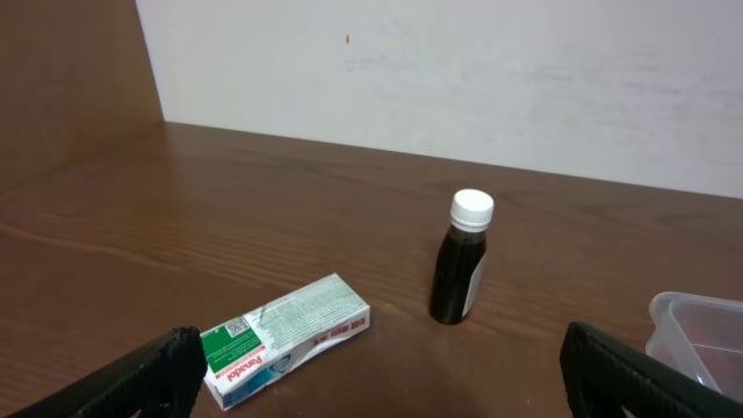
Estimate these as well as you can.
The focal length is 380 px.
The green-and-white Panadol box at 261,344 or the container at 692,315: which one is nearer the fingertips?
the green-and-white Panadol box
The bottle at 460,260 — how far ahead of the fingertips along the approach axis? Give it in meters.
0.17 m
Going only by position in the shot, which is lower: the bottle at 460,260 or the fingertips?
the fingertips
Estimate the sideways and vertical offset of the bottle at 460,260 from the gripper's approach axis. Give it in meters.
0.07 m right, 0.09 m down
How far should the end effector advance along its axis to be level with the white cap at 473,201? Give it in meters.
0.18 m
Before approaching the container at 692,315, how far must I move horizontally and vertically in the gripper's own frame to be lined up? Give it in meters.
0.18 m right, 0.08 m down
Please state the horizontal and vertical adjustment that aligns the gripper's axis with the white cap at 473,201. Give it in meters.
0.07 m right, 0.04 m down
